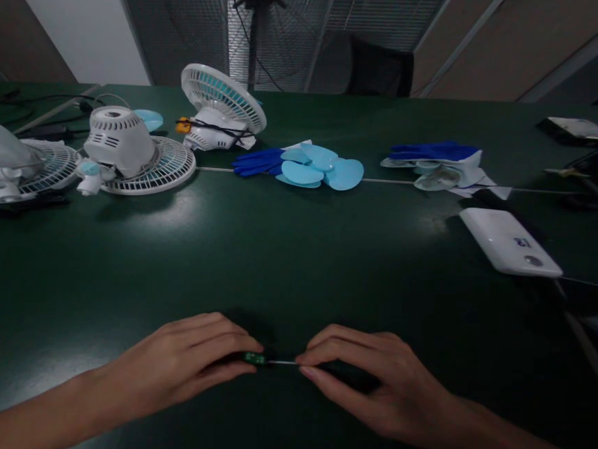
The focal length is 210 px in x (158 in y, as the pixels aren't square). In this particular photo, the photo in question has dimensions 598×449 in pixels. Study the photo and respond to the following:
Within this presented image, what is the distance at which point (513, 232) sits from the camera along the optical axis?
1.474 ft

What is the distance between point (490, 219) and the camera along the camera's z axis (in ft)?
1.521

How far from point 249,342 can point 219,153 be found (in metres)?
0.505

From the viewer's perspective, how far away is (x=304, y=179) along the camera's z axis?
43.9cm

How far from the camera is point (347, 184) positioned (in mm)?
469

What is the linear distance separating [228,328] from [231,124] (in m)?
0.495

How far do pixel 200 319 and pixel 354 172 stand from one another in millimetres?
445

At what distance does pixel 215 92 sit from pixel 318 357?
1.815 feet

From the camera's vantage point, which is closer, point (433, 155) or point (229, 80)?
point (229, 80)

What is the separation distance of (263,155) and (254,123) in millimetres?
91

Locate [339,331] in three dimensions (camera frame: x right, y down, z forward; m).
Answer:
(0.037, 0.141, 0.236)

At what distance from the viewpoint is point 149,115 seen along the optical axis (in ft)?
1.666

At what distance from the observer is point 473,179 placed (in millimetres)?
565

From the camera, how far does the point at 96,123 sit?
0.858 feet

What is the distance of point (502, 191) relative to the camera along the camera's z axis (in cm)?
55.8

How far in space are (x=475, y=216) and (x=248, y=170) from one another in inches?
16.59

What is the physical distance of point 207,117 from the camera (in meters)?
0.433

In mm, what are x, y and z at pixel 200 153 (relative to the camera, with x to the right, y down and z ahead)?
(-238, -234, 482)

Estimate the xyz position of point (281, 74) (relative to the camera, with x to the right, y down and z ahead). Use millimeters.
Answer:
(-107, -1207, 1297)
